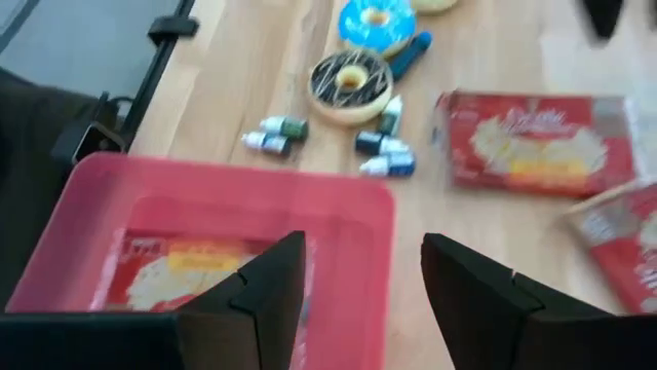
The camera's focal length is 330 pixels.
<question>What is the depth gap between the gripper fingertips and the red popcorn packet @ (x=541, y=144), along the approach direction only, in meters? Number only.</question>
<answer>0.190</answer>
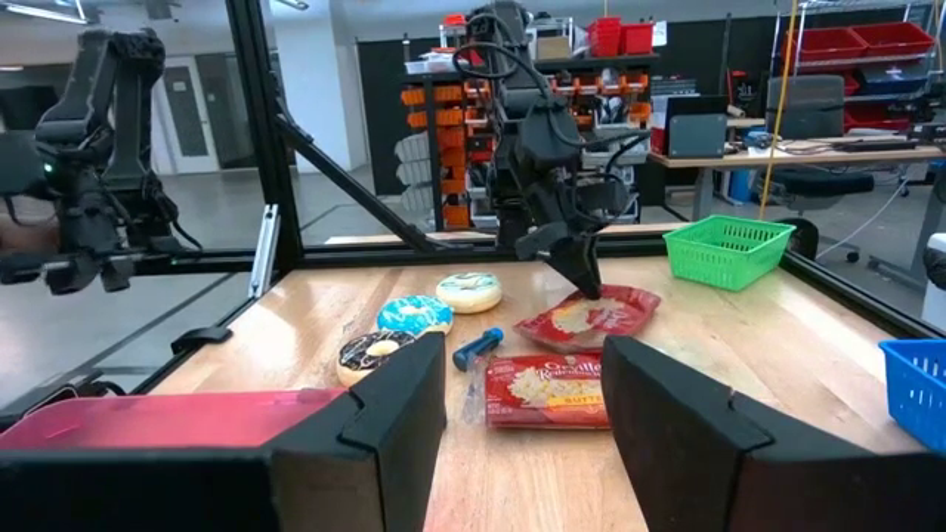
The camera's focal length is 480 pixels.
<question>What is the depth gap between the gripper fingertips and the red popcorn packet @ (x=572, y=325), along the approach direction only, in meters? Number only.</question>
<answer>0.356</answer>
